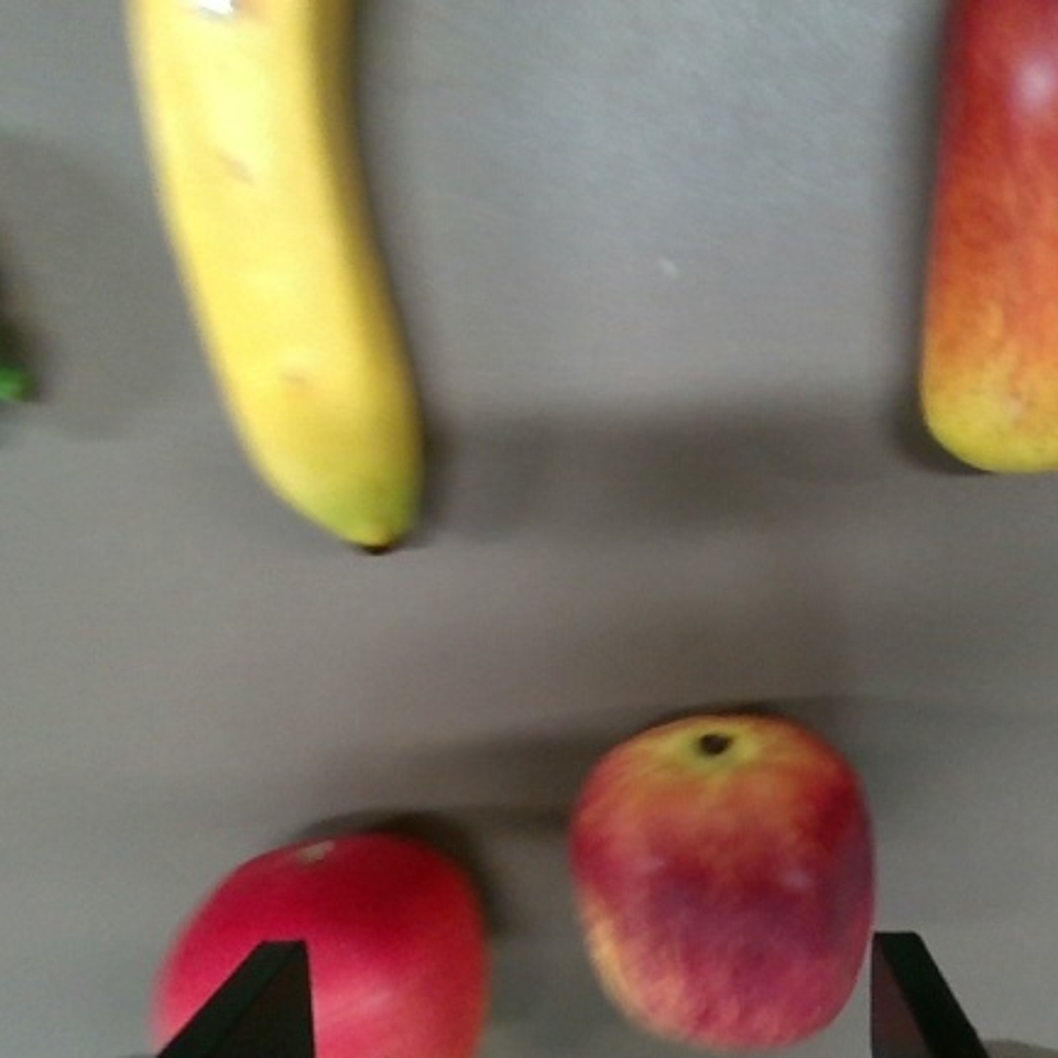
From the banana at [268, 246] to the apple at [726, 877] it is fifteen centimetres.
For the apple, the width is seven centimetres.
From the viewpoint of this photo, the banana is eighteen centimetres away.
